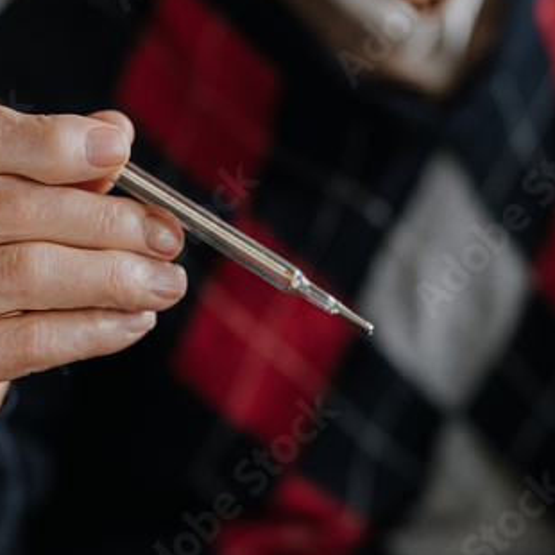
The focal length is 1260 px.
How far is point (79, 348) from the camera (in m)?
0.399
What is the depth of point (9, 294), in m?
0.398
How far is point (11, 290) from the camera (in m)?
0.397
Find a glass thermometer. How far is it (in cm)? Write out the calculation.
Pixel: (233, 242)
Endpoints: (119, 170), (371, 332)
Apparent span = √((371 − 119)² + (332 − 170)²) = 300 px
Physical span ≈ 9.0 cm
Distance = focal length × physical span / apparent span = 1260 × 9.0 / 300 = 37.8 cm
